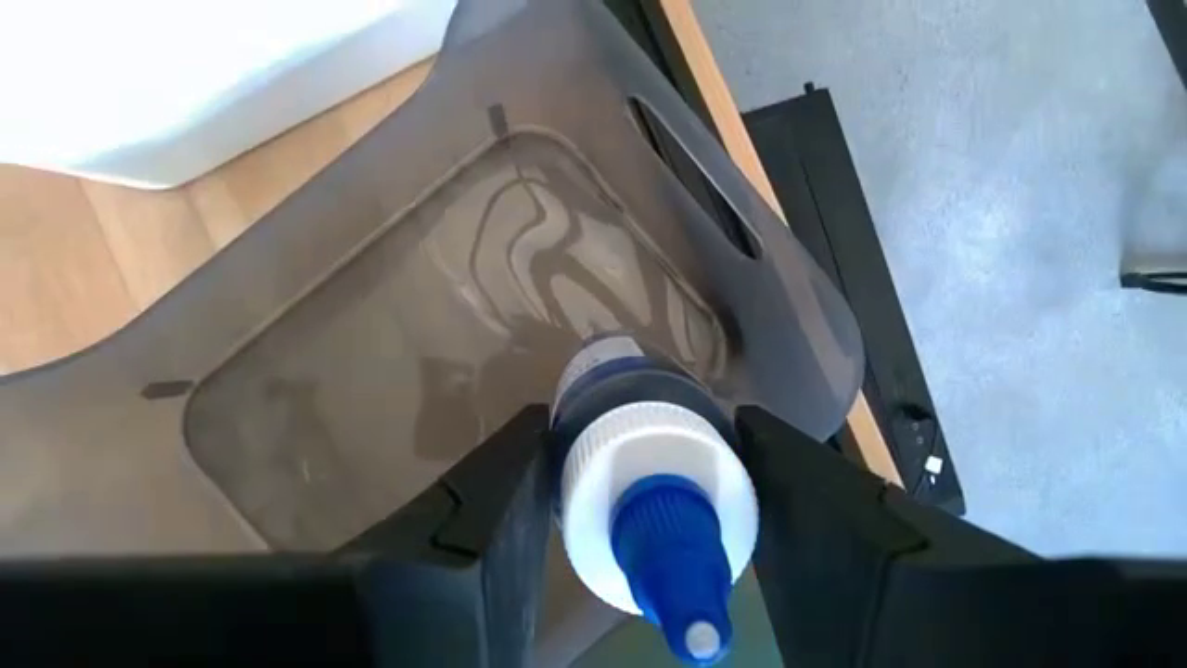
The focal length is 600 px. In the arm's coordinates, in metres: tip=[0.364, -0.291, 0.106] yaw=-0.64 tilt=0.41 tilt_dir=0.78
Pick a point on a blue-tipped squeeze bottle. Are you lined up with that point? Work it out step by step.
Blue-tipped squeeze bottle: pixel (653, 500)
Going straight down, the gripper lands at: (649, 432)
Gap right in the image ≈ -0.004 m
Gap up in the image ≈ -0.006 m
Image right, in the arm's axes = (cos(yaw), sin(yaw)) = (cos(-0.64), sin(-0.64)) = (0.802, -0.597)
Image up, in the arm's axes = (-sin(yaw), cos(yaw)) = (0.597, 0.802)
Move = gap right * image right + gap up * image up = -0.004 * (0.802, -0.597) + (-0.006) * (0.597, 0.802) = (-0.007, -0.002) m
New position = tip + move = (0.364, -0.291) + (-0.007, -0.002) = (0.357, -0.293) m
Length of the move = sqrt((-0.007)^2 + (-0.002)^2) = 0.007 m
Lined up (within 0.02 m)? 0.007 < 0.02, so yes
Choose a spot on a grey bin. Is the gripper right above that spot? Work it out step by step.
Grey bin: pixel (388, 353)
Going straight down, the gripper lands at: (649, 432)
Gap right in the image ≈ -0.077 m
Gap up in the image ≈ 0.015 m
Image right, in the arm's axes = (cos(yaw), sin(yaw)) = (cos(-0.64), sin(-0.64)) = (0.802, -0.597)
Image up, in the arm's axes = (-sin(yaw), cos(yaw)) = (0.597, 0.802)
Move = gap right * image right + gap up * image up = -0.077 * (0.802, -0.597) + 0.015 * (0.597, 0.802) = (-0.053, 0.058) m
New position = tip + move = (0.364, -0.291) + (-0.053, 0.058) = (0.311, -0.233) m
Length of the move = sqrt((-0.053)^2 + 0.058^2) = 0.079 m
Lined up (within 0.02 m)? 0.079 >= 0.02, so no
